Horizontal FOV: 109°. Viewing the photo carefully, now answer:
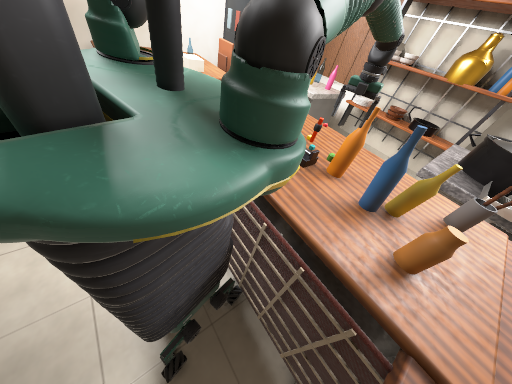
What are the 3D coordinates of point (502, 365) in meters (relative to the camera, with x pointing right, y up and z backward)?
(0.704, -0.495, -0.523)

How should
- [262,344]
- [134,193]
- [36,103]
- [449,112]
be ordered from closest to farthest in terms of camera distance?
[134,193]
[36,103]
[262,344]
[449,112]

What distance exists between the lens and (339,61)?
3058 mm

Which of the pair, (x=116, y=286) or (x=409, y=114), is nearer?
(x=116, y=286)

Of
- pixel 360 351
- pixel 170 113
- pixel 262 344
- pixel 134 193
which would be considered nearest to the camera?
pixel 134 193

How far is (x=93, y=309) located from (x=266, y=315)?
3.430 feet

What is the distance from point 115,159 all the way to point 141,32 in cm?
390.4

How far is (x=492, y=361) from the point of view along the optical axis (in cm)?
49.7

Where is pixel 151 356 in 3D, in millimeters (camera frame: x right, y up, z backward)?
(-582, -916, -1020)

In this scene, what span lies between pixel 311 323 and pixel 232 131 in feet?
2.609

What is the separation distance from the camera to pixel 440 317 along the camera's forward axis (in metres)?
0.555

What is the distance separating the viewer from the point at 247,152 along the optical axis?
0.802 ft

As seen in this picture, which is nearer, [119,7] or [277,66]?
[277,66]

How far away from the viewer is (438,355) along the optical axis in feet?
1.574

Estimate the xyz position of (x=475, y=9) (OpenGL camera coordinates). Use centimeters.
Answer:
(223.4, 185.8, -186.5)

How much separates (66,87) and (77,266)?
233 millimetres

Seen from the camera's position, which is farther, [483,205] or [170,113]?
[483,205]

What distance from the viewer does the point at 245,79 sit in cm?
21.8

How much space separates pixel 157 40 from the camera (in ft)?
0.940

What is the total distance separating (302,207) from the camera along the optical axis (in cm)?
77.1

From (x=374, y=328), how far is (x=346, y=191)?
55.8 cm

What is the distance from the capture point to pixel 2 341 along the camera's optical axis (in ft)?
3.104

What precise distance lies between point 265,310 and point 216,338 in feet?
1.317
